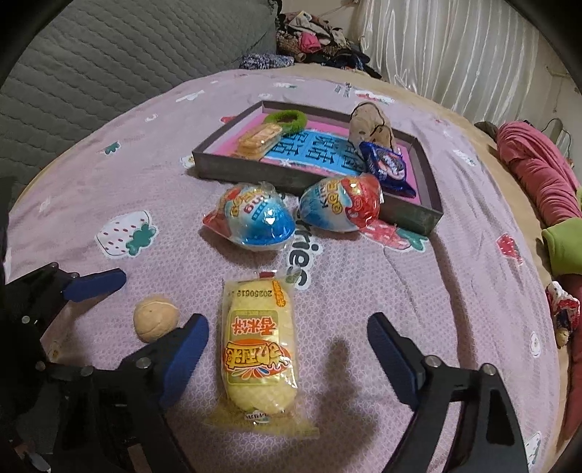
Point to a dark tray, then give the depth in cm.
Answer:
[291,178], 22.9 cm

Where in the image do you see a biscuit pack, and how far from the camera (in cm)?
(259, 138), 26.2 cm

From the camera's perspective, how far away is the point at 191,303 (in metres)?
0.15

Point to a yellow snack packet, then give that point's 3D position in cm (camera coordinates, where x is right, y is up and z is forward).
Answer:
(258, 349), at (-1.5, -4.8, 10.5)

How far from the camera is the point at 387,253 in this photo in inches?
7.70

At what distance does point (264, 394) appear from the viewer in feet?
0.30

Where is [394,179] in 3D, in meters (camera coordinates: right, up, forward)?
(0.127, 0.091, 0.239)

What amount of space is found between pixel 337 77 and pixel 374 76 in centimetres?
106.3

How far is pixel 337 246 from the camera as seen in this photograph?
0.639 ft

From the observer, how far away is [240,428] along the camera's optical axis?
0.10 m

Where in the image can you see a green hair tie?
(286, 119)

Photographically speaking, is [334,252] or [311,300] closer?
[311,300]

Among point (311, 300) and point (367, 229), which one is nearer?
point (311, 300)

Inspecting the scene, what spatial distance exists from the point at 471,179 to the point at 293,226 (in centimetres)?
41.6

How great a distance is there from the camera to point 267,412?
3.45 inches

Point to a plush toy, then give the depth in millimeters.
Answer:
(369, 122), 271 millimeters

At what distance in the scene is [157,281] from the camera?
15.8 centimetres

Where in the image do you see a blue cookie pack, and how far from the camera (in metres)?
(386, 164), 0.245 metres

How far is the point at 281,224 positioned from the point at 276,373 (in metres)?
0.10

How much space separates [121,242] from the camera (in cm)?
17.5

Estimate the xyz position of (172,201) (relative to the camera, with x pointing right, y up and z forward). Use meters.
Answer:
(-0.129, 0.059, 0.218)

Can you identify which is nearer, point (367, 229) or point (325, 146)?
point (367, 229)

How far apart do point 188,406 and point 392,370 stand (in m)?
0.12
